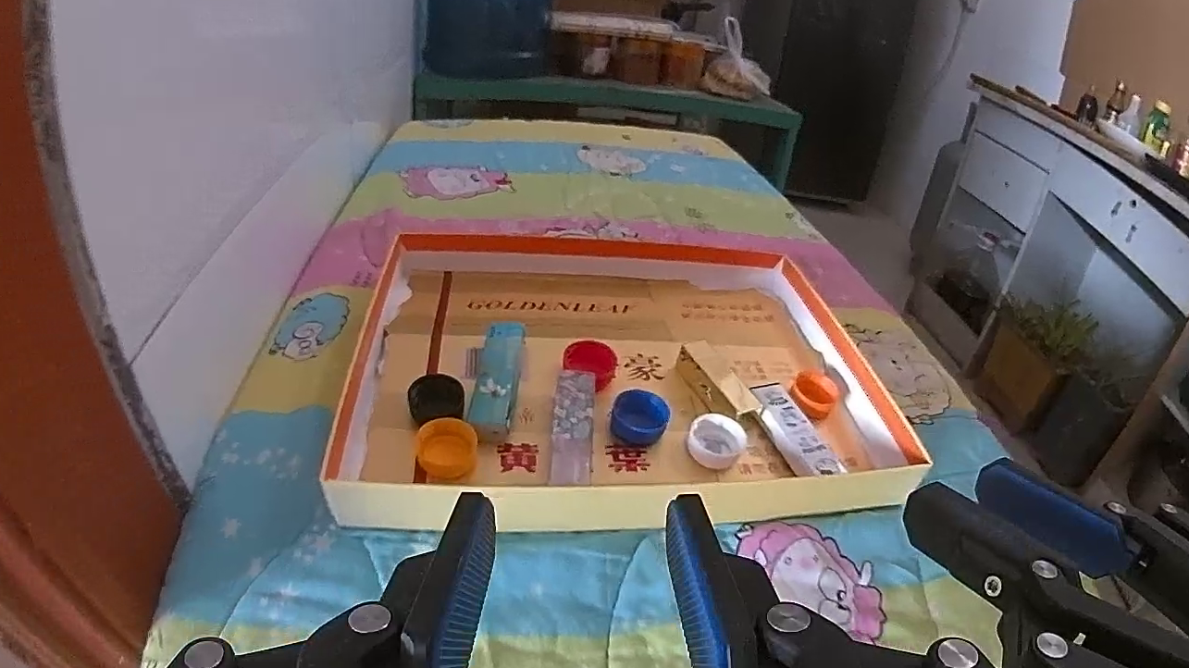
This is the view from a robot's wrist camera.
In a mirrored, selfie-style preview of this shot, which way from the white cap at x=718, y=440 is the black cap at x=436, y=396: right or left? Right.
To move the dark fridge at x=846, y=24 farther from the frame's centre, would a right or left pan of the camera help? Left.
Imagine showing someone this image flipped left-to-right; which object would they see farther left, the white cap at x=718, y=440 or the black cap at x=436, y=396? The white cap.
